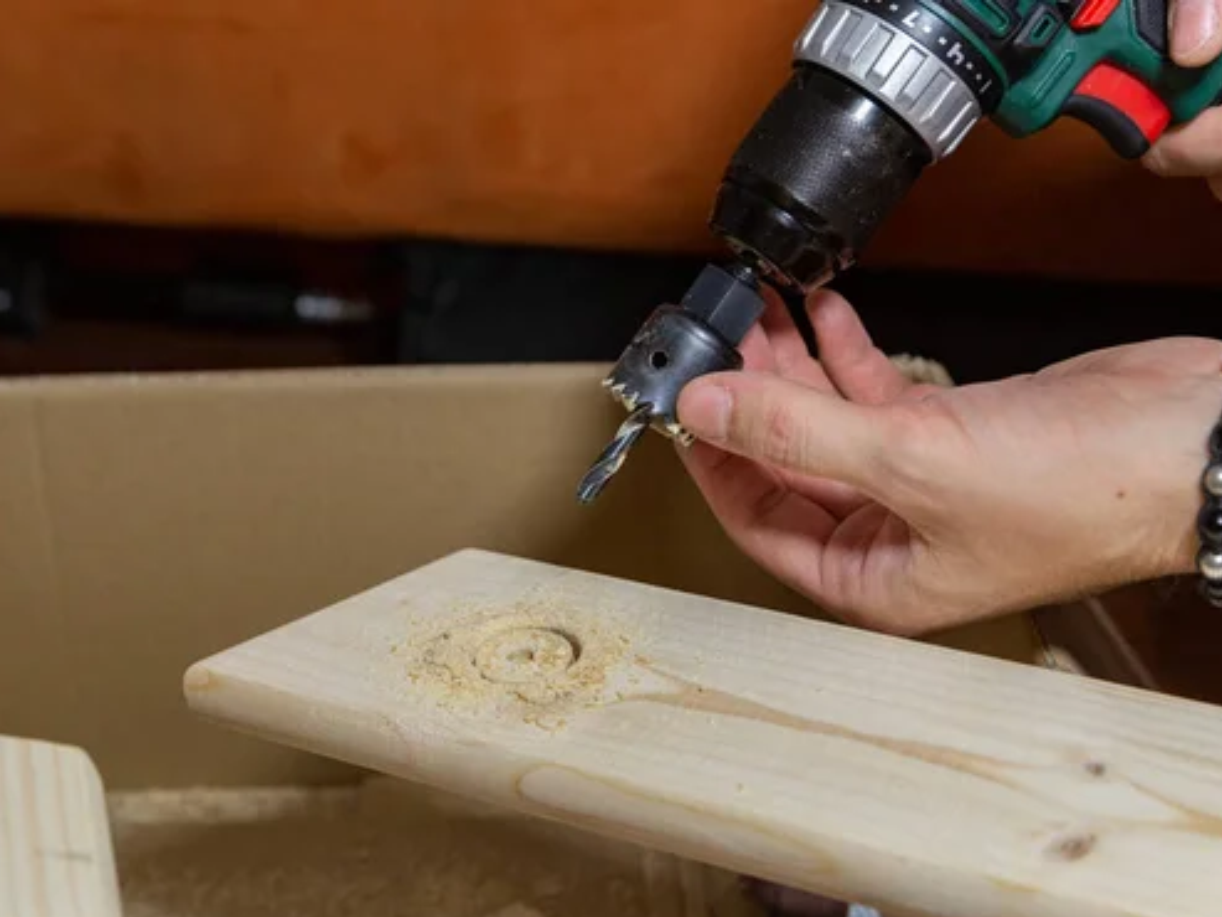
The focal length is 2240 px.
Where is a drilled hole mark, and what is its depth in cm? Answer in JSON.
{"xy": [526, 655], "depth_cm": 64.2}
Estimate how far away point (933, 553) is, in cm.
68.5
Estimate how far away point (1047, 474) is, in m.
0.656
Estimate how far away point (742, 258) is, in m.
0.705
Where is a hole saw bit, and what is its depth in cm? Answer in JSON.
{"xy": [675, 360], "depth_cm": 69.4}
